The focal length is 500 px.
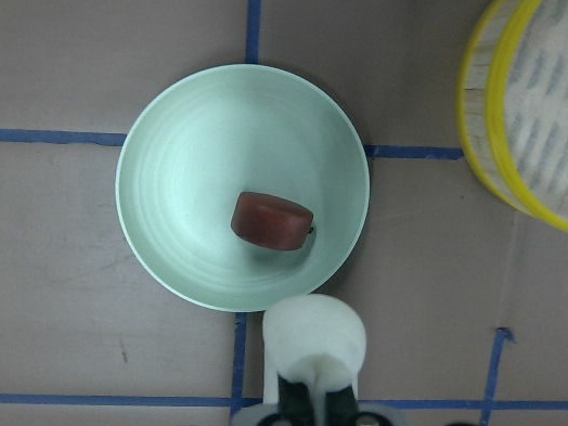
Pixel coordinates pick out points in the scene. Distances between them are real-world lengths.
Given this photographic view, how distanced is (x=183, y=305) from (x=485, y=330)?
273 millimetres

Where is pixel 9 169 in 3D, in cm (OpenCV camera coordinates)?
(-21.9, -3.5, 39.4)

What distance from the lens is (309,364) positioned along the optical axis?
15.3cm

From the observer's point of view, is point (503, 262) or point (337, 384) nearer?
point (337, 384)

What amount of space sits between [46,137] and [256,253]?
191 mm

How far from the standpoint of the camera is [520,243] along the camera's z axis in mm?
448

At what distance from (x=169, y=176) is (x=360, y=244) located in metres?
0.17

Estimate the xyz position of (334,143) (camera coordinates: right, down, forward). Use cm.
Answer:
(3.8, -5.3, 38.5)

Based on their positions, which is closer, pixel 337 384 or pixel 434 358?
pixel 337 384

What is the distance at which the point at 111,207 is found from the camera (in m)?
0.40

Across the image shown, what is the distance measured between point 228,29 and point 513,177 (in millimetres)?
233

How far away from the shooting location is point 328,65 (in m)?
0.40

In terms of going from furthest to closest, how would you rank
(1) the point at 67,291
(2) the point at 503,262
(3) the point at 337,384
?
(2) the point at 503,262 > (1) the point at 67,291 > (3) the point at 337,384

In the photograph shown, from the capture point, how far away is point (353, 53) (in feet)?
1.31

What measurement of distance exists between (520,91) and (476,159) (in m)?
0.07

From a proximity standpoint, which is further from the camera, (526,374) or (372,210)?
(526,374)

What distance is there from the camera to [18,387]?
43.5 centimetres

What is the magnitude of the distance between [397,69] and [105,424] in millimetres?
398

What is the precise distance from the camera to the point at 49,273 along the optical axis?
0.41 meters

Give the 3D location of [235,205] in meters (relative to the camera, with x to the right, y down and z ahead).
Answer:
(-0.039, -0.006, 0.400)

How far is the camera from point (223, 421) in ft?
1.51

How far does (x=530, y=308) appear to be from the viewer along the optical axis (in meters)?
0.46

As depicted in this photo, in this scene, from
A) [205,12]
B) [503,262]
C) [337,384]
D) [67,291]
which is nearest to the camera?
[337,384]
